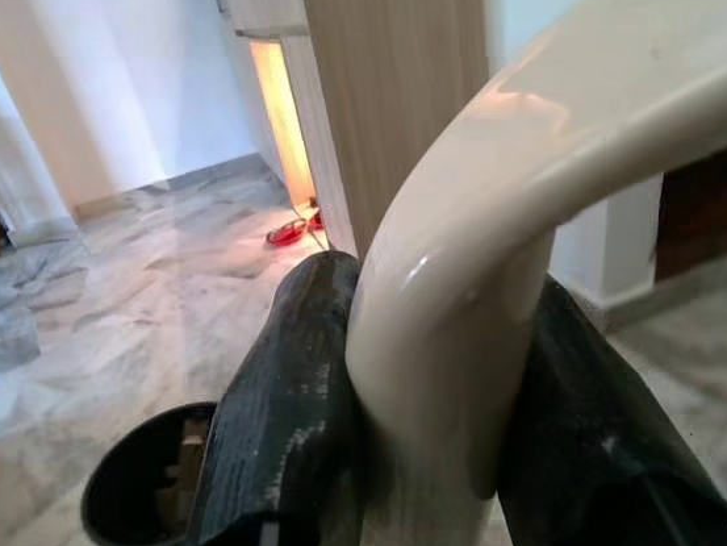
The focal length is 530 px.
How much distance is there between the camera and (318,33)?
1187 millimetres

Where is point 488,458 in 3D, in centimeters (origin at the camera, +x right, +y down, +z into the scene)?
(1.6, 2.4, 7.0)

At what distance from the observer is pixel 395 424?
6.5 centimetres

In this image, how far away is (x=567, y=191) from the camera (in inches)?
3.09

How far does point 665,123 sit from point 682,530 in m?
0.062

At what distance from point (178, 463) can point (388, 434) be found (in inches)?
38.90

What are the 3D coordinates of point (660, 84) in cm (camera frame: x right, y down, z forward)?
(3.8, -2.4, 6.9)

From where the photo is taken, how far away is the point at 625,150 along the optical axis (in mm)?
71

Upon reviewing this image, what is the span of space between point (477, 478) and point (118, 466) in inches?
37.74

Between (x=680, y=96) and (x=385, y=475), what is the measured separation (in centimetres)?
6.0

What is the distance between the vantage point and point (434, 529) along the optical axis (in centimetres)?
7.8

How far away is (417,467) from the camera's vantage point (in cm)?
6.9

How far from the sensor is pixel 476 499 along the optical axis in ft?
0.249

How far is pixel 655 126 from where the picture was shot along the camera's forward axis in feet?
0.223

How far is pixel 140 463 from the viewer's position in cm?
90.8

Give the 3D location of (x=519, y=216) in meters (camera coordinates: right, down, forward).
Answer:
(0.024, -0.009, 0.083)

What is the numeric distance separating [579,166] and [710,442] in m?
1.121

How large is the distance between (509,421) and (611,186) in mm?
37
